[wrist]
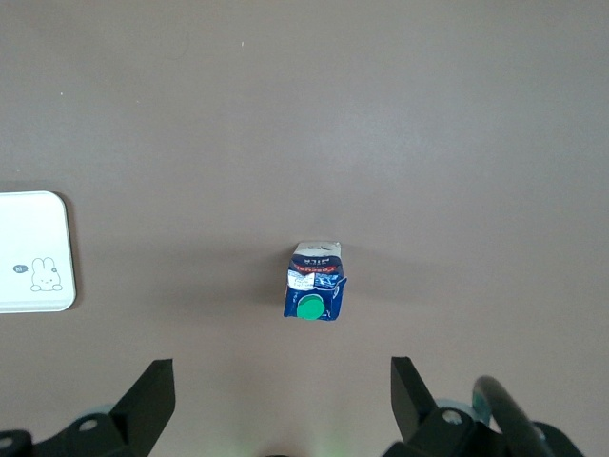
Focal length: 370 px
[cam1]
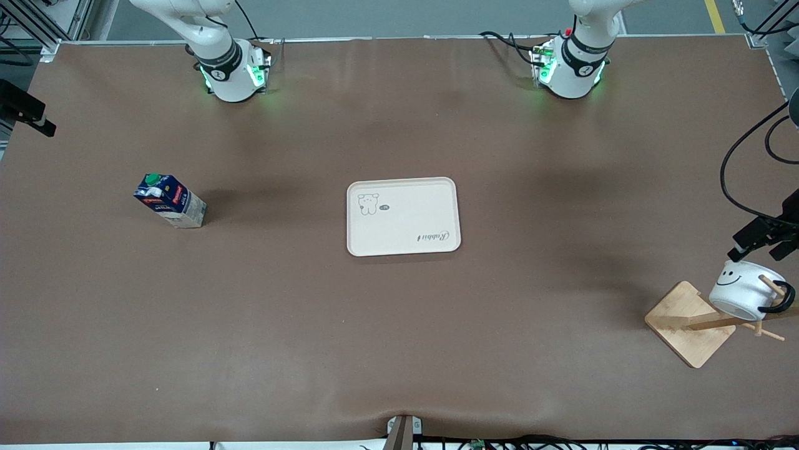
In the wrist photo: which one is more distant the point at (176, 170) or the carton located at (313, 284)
the point at (176, 170)
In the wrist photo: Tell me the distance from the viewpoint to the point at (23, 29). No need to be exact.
0.62 m
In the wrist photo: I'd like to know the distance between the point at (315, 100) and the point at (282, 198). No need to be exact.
0.17 m
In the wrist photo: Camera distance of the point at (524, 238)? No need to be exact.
0.63 m
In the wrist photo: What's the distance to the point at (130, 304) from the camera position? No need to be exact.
0.67 m
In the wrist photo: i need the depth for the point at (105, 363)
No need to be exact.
0.69 m
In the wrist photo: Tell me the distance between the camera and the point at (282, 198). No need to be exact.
0.64 m
